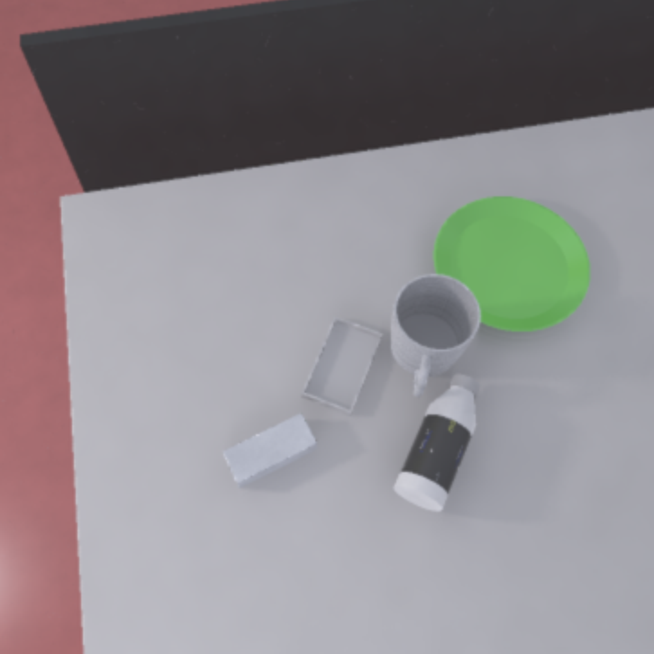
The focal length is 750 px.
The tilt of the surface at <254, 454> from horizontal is 0°.
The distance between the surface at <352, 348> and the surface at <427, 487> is 0.184 m.
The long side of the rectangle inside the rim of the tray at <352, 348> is 0.095 m.
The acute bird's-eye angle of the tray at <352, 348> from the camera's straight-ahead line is 17°.
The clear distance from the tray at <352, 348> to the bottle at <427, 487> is 0.072 m.
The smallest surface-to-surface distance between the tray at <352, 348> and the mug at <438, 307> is 0.009 m.
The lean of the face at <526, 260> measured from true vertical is 90°.
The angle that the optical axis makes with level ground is 65°.
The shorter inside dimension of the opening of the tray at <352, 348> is 0.053 m.
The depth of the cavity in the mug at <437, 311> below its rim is 0.080 m.
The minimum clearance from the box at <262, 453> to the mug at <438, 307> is 0.111 m.
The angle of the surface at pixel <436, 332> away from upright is 90°.
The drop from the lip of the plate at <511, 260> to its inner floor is 0.012 m.
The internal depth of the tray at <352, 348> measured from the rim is 0.009 m.
